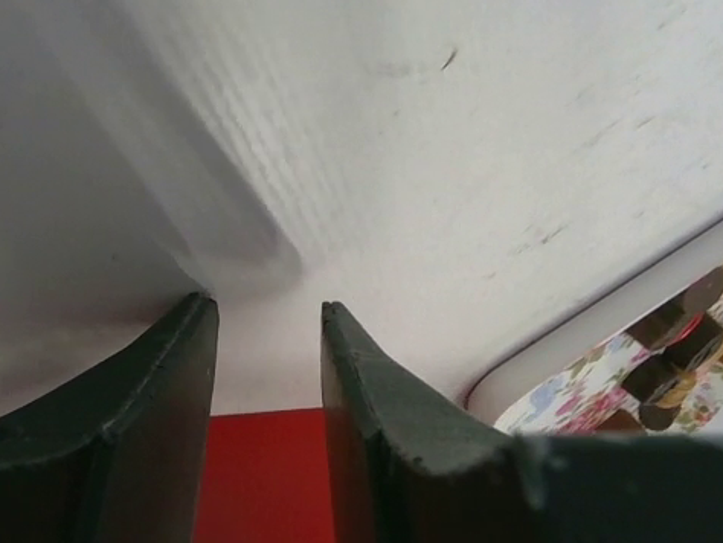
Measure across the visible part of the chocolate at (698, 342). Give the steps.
True size ≈ 3.2 cm
Opposite edges: (672, 367), (719, 324)
Size in the image = √((719 - 672)² + (367 - 324)²) = 64 px
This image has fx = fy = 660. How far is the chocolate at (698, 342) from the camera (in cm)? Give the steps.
Depth = focal length · true size / size in the image = 660 · 3.2 / 64 = 33.0 cm
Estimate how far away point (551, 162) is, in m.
0.181
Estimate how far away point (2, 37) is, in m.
0.092
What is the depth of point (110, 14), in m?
0.097
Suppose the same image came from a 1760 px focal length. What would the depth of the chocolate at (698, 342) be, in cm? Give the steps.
Depth = focal length · true size / size in the image = 1760 · 3.2 / 64 = 88.0 cm
